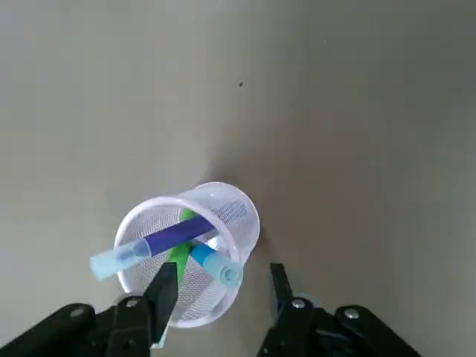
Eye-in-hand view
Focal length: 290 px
Prompt: How far does the hand have to reach forward to get level with the light blue pen at (216, 265)?
(A) 4.5 centimetres
(B) 0.7 centimetres
(C) 1.3 centimetres
(D) 2.4 centimetres
Response: D

Prompt: How far does the hand have to reach forward to get level with the purple pen at (161, 241)?
(A) 1.4 centimetres
(B) 4.7 centimetres
(C) 2.6 centimetres
(D) 8.6 centimetres
Response: B

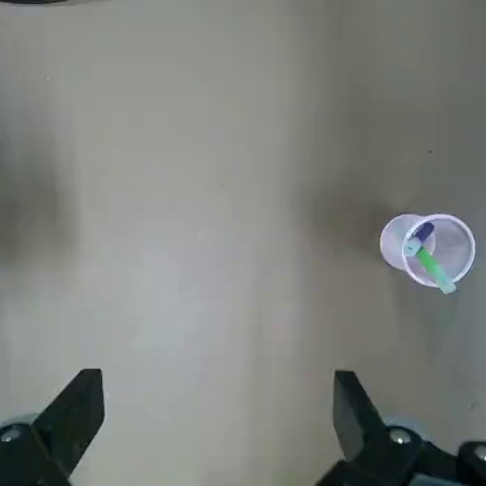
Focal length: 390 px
Prompt: How far does the hand have to reach forward to get level with the pink cup at (427, 251)?
(A) 71.6 centimetres
(B) 35.2 centimetres
Response: B

